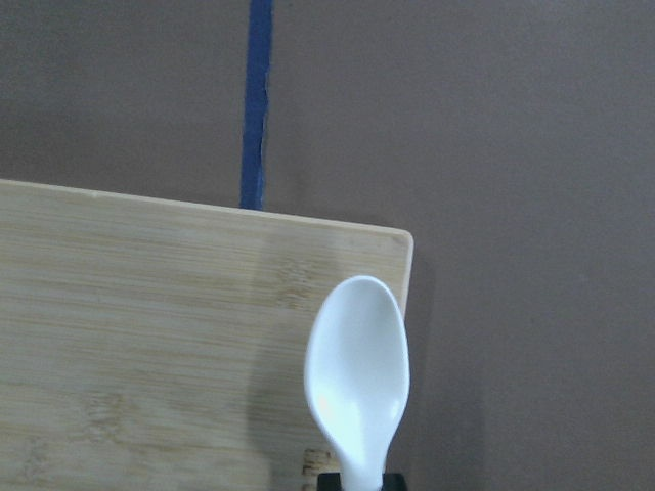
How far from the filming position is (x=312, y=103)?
0.188 meters

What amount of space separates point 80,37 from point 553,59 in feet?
0.617

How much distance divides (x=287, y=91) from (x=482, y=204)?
0.090m

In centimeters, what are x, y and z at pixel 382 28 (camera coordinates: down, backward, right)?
(-8.8, -18.9, 2.2)

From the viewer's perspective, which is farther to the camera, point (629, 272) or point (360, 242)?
point (629, 272)

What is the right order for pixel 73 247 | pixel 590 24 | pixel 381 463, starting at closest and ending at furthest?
pixel 381 463 < pixel 73 247 < pixel 590 24

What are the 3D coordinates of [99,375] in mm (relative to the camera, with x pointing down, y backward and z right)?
(46, -173, -83)

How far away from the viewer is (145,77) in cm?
18.6

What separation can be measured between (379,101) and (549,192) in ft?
0.255

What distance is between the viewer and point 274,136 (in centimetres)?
18.8

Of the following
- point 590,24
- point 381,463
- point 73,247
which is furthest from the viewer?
point 590,24

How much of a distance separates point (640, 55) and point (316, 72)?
0.133m

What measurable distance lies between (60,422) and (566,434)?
7.69 inches

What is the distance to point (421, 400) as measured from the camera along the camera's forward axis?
18.9cm

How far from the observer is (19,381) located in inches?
6.76

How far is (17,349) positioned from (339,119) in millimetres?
147

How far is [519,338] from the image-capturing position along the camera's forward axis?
0.192 m

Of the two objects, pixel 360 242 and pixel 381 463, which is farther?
pixel 360 242

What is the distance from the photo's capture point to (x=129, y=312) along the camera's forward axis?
17.3 cm

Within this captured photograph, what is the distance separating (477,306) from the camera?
7.51 inches

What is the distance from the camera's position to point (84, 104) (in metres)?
0.186

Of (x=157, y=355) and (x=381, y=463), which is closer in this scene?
(x=381, y=463)

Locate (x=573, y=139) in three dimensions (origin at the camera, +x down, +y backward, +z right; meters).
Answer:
(-0.044, -0.193, 0.099)
